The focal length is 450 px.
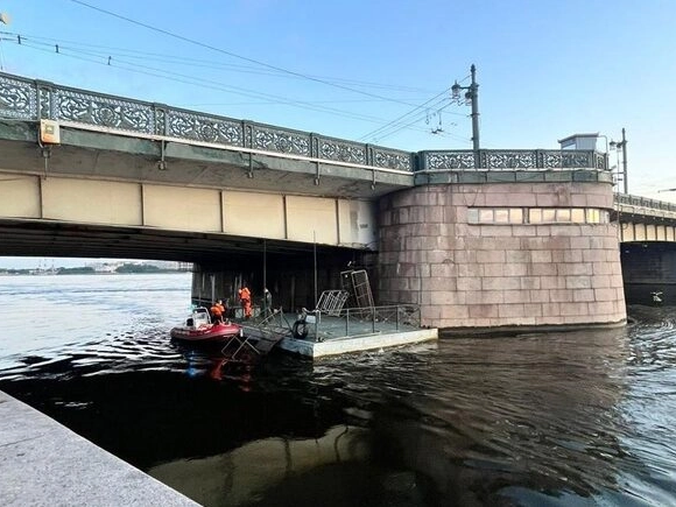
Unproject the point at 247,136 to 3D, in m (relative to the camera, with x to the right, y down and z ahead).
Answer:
(-3.17, -4.10, 15.66)

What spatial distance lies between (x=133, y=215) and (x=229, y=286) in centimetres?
2229

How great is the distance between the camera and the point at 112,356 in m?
18.0

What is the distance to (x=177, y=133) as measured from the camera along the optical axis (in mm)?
14204

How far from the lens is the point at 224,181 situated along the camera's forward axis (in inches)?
671

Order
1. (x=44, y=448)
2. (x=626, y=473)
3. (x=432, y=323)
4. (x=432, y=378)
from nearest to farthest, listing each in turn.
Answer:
(x=44, y=448) < (x=626, y=473) < (x=432, y=378) < (x=432, y=323)

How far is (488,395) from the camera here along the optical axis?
10390 millimetres

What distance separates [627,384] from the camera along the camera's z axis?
11.2 m

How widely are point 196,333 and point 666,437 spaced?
15.6 m

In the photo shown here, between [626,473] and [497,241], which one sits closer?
[626,473]

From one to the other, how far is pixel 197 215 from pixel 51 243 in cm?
1127

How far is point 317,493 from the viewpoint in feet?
19.7

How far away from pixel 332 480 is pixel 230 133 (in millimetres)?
12150

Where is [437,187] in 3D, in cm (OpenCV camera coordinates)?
(452, -302, 2015)

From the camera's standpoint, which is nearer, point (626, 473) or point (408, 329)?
point (626, 473)

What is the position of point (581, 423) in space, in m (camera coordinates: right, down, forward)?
(4.64, 3.25, 8.45)

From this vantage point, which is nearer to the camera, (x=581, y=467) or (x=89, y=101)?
(x=581, y=467)

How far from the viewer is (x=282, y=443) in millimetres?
7916

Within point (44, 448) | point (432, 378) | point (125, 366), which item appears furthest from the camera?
point (125, 366)

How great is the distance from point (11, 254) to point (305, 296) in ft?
69.3

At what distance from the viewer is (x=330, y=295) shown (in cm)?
2274

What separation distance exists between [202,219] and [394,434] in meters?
11.9

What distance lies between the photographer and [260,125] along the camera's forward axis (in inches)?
633
